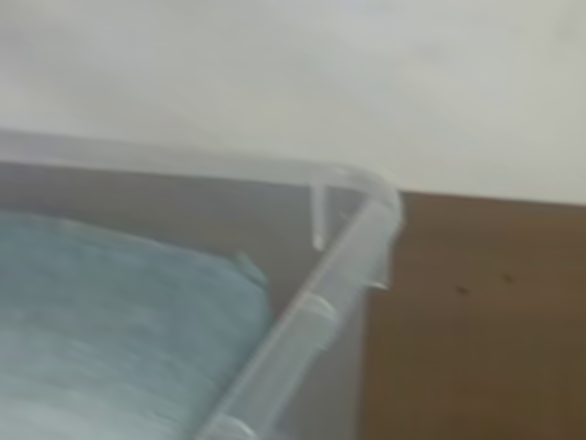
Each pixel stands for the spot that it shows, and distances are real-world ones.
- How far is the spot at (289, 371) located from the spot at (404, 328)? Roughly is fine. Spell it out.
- twenty-six centimetres
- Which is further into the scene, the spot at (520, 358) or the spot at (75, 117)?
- the spot at (75, 117)
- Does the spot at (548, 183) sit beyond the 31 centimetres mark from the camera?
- yes
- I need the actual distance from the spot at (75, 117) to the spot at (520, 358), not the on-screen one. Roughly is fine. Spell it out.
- thirty-eight centimetres
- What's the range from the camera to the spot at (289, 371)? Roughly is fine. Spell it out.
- twenty-two centimetres
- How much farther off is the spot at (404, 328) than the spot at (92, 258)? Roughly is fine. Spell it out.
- seventeen centimetres
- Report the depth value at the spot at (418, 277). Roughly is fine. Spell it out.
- fifty-two centimetres
